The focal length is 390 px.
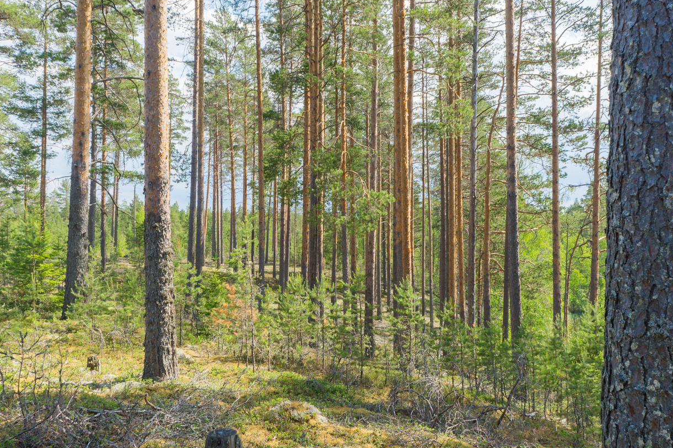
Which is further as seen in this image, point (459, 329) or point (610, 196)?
point (459, 329)

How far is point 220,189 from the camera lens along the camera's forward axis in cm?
3133

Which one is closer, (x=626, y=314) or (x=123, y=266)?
(x=626, y=314)

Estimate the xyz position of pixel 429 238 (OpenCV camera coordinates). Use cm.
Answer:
(451, 68, 1852)

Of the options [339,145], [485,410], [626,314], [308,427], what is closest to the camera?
[626,314]

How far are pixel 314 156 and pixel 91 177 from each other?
703 cm

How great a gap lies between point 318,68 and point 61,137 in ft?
51.2

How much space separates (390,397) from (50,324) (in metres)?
6.72

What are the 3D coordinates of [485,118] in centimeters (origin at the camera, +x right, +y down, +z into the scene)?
(576, -406, 1489)

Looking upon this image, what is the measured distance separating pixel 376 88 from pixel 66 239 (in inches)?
761

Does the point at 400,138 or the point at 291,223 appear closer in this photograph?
the point at 400,138

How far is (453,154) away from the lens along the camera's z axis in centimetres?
1506

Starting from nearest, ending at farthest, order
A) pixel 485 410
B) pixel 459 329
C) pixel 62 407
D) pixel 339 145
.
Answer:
pixel 62 407
pixel 485 410
pixel 459 329
pixel 339 145

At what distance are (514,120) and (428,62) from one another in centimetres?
330

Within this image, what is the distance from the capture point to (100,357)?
7932mm

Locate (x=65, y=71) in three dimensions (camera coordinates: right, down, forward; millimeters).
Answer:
(-11663, -6587, 17175)

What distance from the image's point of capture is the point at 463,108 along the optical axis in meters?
9.75

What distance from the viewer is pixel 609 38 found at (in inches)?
520

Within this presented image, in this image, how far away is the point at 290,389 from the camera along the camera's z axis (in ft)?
22.7

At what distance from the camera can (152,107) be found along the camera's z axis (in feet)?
19.3

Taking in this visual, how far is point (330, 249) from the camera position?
25308mm

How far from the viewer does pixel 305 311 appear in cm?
889

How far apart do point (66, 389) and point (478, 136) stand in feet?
52.5
